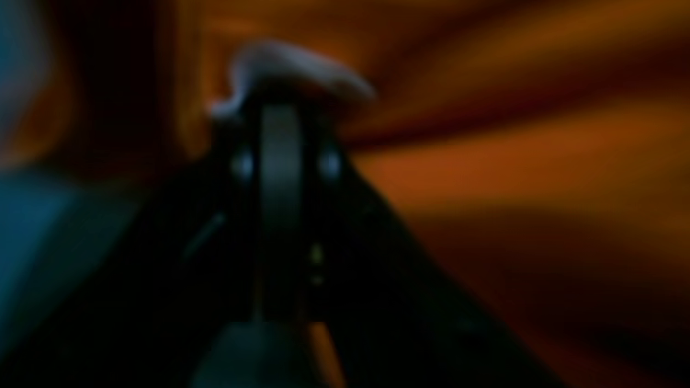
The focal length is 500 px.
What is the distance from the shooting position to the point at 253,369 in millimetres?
145

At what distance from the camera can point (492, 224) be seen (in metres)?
0.14

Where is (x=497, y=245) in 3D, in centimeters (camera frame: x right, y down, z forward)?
(4.0, 1.4, 14.2)

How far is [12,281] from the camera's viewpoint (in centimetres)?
14.9

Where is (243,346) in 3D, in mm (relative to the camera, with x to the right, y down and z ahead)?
(-30, 45, 145)

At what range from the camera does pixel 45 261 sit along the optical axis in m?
0.15

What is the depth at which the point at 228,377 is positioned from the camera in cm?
14.6

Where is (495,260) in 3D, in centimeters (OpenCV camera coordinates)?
(4.0, 1.8, 14.2)

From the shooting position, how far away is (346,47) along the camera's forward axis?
0.14 meters

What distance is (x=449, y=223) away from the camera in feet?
0.46

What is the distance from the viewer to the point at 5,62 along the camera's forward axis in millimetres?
147

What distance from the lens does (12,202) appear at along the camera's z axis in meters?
0.15
